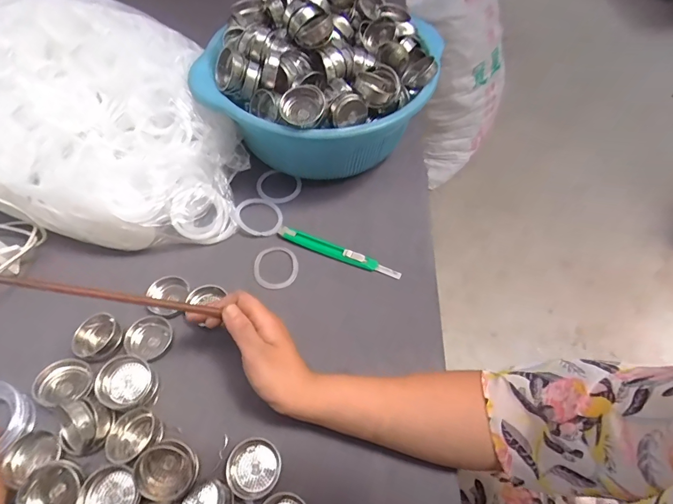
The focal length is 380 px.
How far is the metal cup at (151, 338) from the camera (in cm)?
38.5
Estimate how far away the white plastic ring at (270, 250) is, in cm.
43.9
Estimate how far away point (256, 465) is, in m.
0.324
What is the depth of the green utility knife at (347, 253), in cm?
44.8
